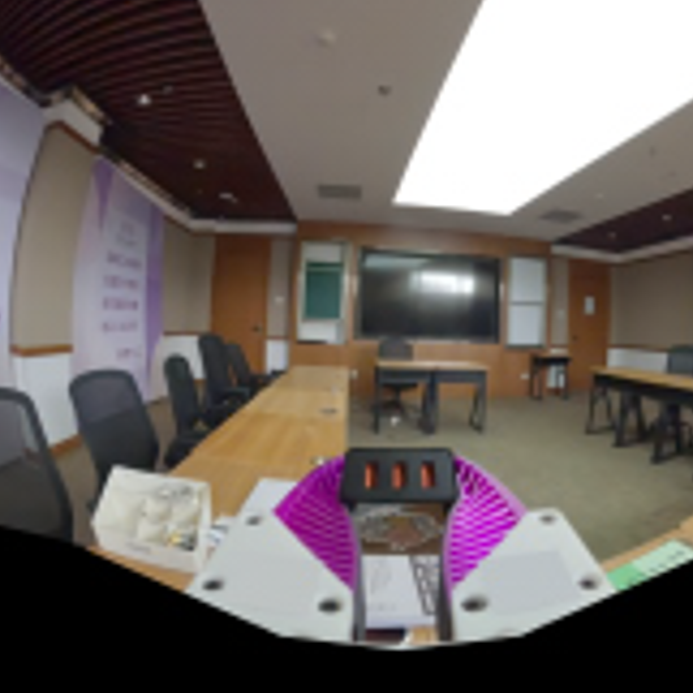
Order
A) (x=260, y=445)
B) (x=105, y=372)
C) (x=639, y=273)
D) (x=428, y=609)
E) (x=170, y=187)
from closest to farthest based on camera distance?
(x=428, y=609)
(x=260, y=445)
(x=105, y=372)
(x=170, y=187)
(x=639, y=273)

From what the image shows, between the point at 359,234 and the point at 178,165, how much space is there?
116.82 inches

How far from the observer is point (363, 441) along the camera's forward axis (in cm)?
355.4

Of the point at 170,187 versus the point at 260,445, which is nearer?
the point at 260,445

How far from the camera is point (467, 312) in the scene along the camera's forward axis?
5.57m

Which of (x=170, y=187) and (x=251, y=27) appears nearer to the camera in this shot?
(x=251, y=27)

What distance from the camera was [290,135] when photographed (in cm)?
273.5

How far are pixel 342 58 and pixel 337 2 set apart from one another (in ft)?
1.58

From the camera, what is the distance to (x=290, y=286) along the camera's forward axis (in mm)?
5695

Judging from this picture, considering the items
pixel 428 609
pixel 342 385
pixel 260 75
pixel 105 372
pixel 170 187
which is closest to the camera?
pixel 428 609

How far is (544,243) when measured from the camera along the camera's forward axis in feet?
18.19

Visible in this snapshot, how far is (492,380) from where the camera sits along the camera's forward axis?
561.6cm

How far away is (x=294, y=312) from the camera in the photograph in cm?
565.6

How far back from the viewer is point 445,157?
287.9cm

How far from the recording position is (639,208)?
320.6 cm

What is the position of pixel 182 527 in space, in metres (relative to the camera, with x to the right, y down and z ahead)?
(-0.290, 0.313, 0.545)

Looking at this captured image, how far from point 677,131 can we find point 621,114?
599 mm

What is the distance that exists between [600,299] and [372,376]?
14.391 ft

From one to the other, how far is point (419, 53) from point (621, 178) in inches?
96.86

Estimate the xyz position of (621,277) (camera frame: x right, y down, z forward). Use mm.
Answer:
(5002, -1169, 5471)

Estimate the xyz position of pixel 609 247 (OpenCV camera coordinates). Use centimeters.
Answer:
(446.9, -163.3, 516.1)

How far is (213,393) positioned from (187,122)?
7.087 feet

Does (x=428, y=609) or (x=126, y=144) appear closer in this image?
(x=428, y=609)
